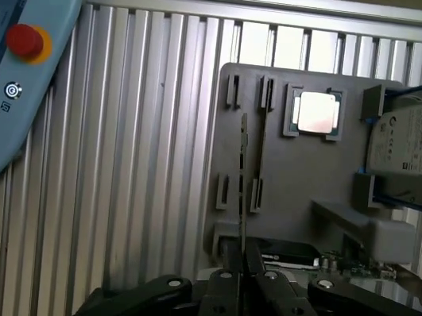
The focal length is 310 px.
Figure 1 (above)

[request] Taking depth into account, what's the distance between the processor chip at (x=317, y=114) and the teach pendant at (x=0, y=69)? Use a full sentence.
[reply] As the crow flies, the processor chip at (x=317, y=114) to the teach pendant at (x=0, y=69) is 32 centimetres.
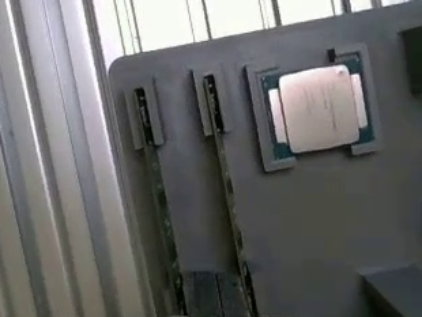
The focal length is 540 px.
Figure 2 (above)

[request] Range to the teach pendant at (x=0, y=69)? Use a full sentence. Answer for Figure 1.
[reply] The range from the camera to the teach pendant at (x=0, y=69) is 31 centimetres.
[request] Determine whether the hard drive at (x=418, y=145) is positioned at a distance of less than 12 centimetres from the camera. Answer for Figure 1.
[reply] Nope.
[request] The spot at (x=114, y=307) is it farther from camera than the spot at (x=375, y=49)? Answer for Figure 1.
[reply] Nope.
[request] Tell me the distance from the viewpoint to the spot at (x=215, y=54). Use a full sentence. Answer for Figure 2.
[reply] In camera coordinates, the spot at (x=215, y=54) has a depth of 29 centimetres.
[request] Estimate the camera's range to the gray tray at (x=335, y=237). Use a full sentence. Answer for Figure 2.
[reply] The gray tray at (x=335, y=237) has a depth from the camera of 30 centimetres.
